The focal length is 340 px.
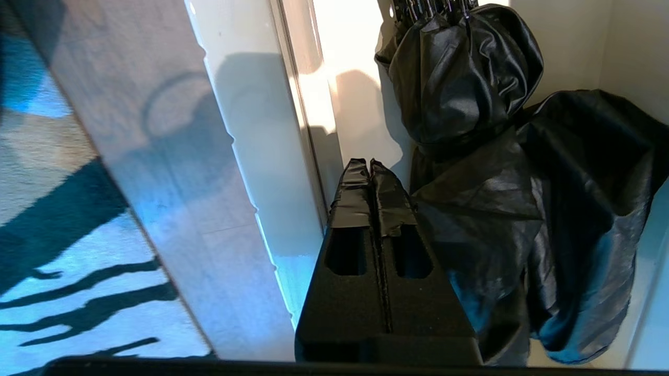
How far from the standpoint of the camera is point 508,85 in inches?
7.46

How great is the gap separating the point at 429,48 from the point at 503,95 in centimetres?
5.2

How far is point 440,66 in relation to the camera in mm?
181

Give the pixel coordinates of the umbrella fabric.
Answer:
(522,209)

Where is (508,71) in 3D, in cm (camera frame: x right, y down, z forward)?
(9.7, -6.6, 18.7)

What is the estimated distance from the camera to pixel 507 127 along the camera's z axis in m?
0.194

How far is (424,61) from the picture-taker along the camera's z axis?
0.182m

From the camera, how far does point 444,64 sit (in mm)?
181

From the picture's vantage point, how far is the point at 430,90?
0.602 feet

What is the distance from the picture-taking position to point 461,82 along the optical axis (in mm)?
182

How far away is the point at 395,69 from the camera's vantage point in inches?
7.66

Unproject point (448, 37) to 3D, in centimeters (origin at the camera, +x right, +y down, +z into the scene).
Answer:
(6.0, -8.1, 17.7)
